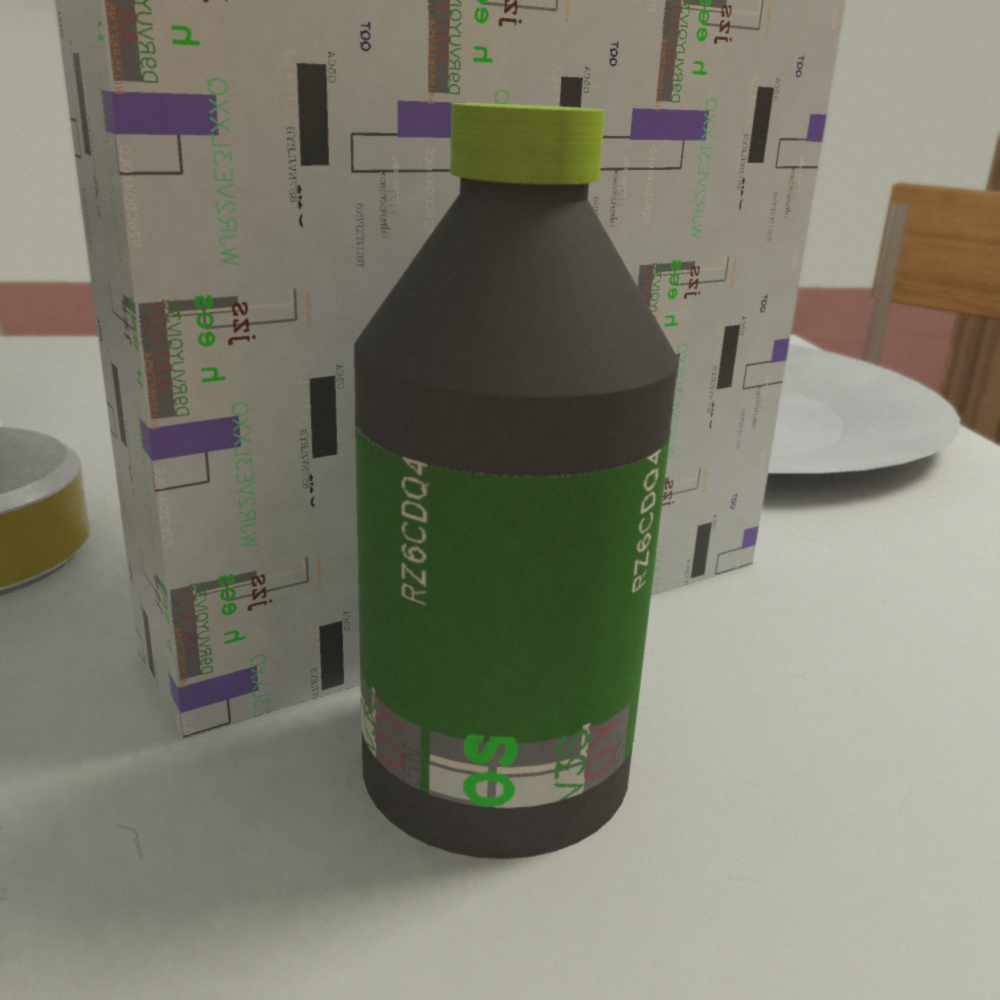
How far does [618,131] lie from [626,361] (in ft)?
0.343

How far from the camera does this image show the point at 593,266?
0.604 ft

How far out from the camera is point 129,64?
18.9cm

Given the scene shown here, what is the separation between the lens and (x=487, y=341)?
177 millimetres

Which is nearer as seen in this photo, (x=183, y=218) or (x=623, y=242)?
(x=183, y=218)

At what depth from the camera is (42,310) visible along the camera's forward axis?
4080 millimetres

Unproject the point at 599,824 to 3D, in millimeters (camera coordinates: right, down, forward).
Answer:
(24, 77, 228)

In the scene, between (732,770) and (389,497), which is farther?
(732,770)

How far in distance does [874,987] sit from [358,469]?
0.149 meters

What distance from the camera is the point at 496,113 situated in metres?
0.175

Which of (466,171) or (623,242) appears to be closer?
(466,171)

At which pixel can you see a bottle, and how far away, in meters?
[508, 501], 0.183 meters

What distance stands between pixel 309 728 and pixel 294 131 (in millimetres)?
152

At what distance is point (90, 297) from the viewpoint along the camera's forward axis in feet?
14.259

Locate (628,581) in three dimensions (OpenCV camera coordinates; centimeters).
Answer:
(2.7, 1.7, 20.2)

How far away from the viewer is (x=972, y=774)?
25.3 cm

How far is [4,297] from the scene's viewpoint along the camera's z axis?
4275 millimetres

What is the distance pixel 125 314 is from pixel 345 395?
5.5 centimetres
